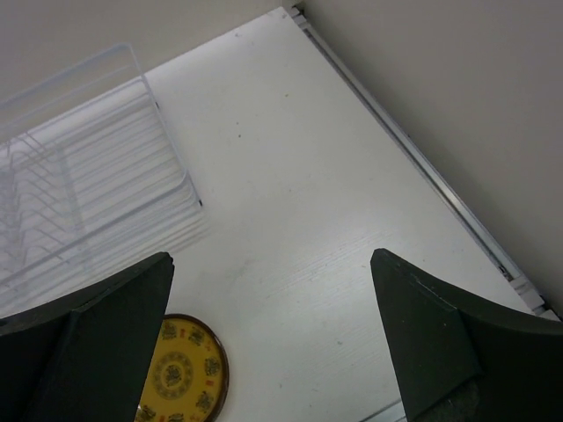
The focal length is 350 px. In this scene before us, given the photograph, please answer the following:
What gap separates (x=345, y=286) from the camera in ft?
1.498

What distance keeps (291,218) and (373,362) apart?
218 millimetres

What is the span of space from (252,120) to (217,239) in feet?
0.712

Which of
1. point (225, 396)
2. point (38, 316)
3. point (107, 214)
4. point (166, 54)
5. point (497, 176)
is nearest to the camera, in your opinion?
point (38, 316)

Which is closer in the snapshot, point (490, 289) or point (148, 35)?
point (490, 289)

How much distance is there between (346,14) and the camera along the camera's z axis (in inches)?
23.14

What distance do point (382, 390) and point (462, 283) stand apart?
6.54 inches

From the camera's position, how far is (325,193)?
0.516 meters

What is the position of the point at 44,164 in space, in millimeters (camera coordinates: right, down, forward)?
(-437, -89, 629)

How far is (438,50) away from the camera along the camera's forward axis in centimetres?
43.1

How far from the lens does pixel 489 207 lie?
47.7 cm

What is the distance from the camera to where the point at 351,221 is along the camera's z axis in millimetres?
492

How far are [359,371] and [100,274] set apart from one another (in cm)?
39.3

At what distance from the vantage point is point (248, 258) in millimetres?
493

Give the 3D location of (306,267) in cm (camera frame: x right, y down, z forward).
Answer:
(3.2, 7.4, 47.5)

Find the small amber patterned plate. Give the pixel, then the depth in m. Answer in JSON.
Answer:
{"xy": [180, 374], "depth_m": 0.428}

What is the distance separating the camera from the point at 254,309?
46.3 centimetres

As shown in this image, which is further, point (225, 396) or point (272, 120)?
point (272, 120)
